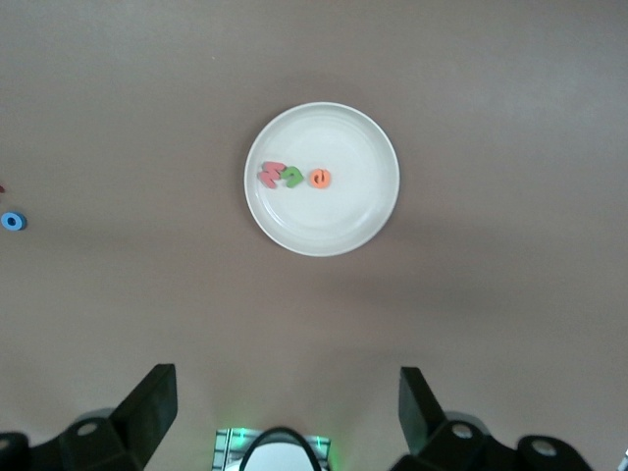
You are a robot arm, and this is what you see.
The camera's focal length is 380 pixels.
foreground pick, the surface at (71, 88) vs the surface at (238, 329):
The surface at (71, 88)
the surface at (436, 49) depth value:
46 cm
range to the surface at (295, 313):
57 cm
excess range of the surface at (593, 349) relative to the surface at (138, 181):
13 cm
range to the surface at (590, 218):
55 cm
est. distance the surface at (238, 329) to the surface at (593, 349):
58 cm
